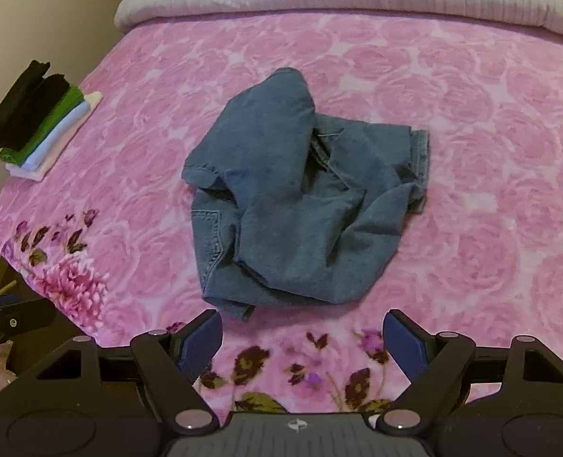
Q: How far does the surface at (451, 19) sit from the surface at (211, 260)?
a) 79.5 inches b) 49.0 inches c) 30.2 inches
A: c
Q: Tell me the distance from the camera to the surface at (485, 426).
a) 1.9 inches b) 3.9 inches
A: a
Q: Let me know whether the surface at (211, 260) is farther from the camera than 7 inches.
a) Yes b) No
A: a
